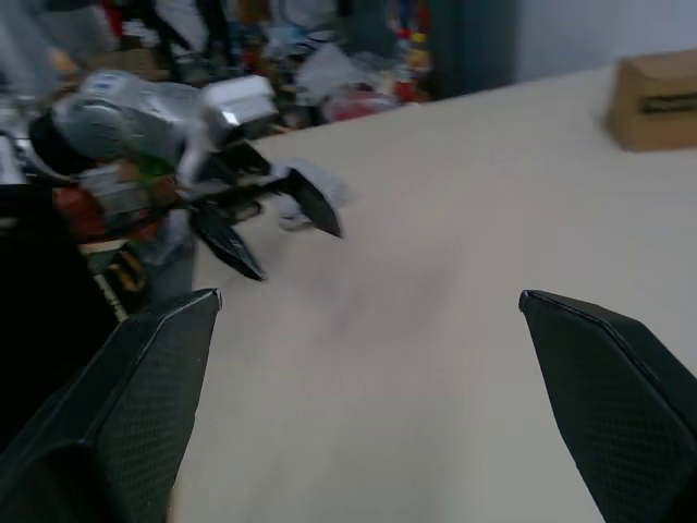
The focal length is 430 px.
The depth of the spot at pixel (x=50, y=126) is 36 cm.
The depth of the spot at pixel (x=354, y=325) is 34 cm.
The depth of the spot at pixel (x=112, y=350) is 7 cm.
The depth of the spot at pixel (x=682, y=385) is 6 cm.
